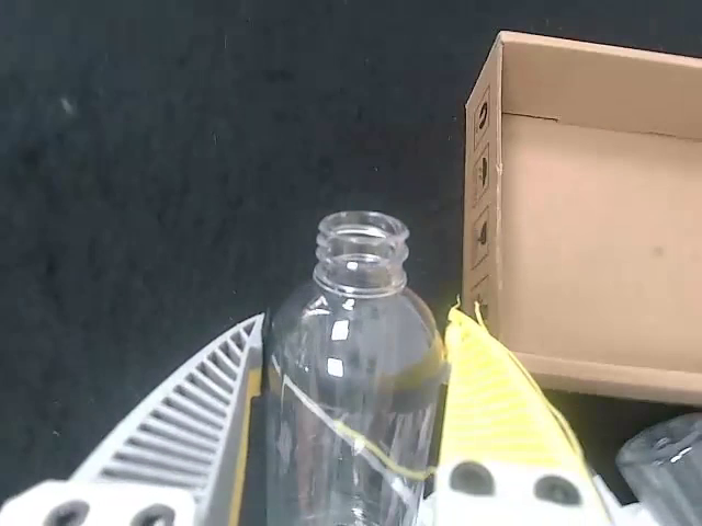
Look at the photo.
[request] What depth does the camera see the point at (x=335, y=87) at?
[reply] 27.9 centimetres
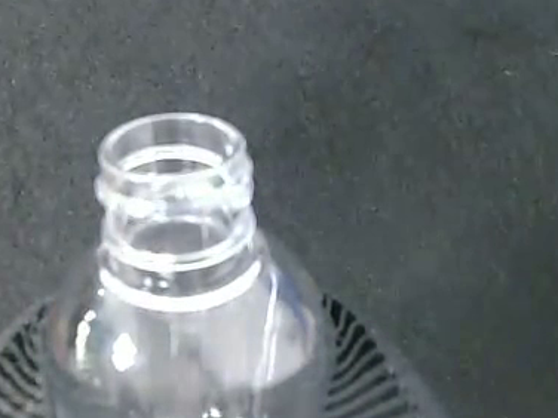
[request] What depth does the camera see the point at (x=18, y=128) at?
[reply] 20.5 centimetres
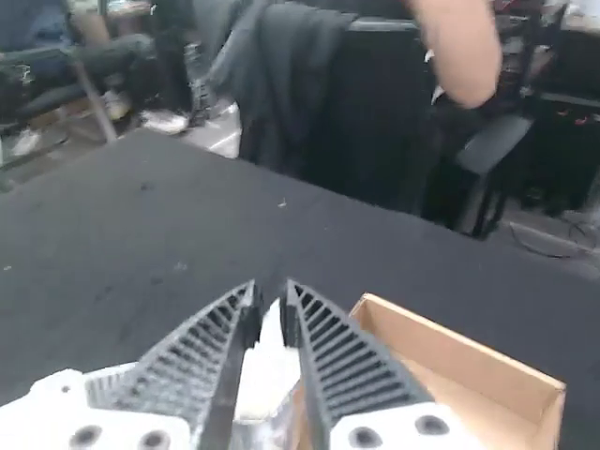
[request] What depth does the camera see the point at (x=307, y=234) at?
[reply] 47.5 centimetres
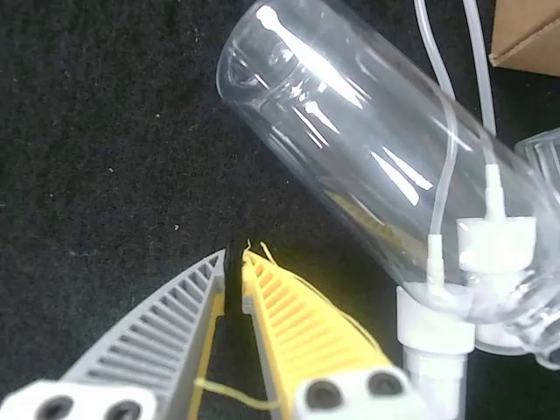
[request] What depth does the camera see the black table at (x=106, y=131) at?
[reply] 15.3 centimetres
